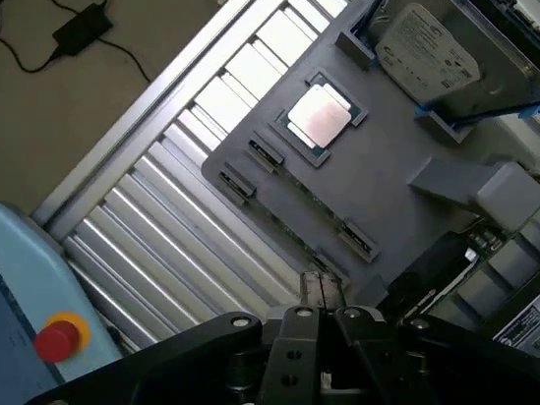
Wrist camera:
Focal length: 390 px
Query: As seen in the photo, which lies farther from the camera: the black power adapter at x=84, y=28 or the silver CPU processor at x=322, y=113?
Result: black power adapter
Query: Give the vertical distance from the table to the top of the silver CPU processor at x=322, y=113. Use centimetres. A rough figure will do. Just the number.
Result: 2
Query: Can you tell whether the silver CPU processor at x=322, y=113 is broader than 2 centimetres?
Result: Yes
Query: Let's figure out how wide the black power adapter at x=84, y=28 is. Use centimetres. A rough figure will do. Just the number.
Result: 10
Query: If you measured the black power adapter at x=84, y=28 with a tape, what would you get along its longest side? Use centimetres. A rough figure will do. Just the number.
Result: 19
